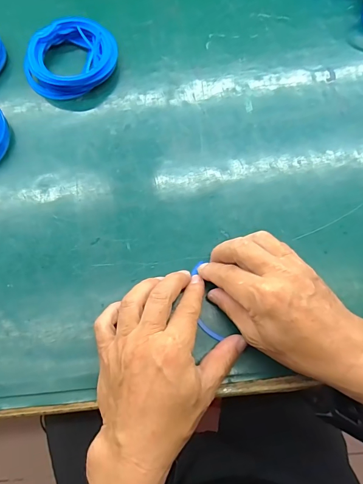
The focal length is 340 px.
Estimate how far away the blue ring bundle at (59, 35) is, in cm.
41.6
